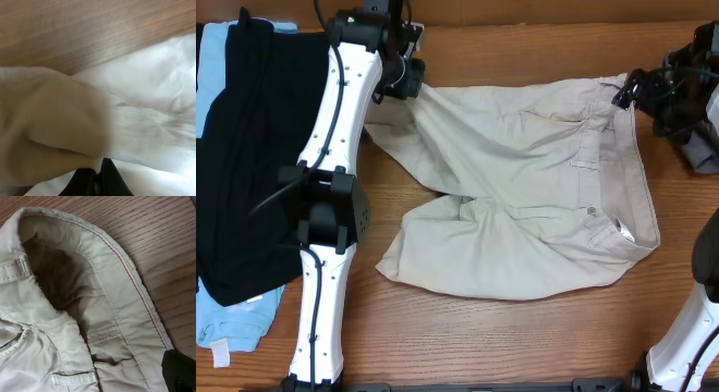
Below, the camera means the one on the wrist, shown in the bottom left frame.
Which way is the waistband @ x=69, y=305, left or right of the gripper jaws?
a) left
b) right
a)
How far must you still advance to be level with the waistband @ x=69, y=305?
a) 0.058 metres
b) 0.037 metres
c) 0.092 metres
c)
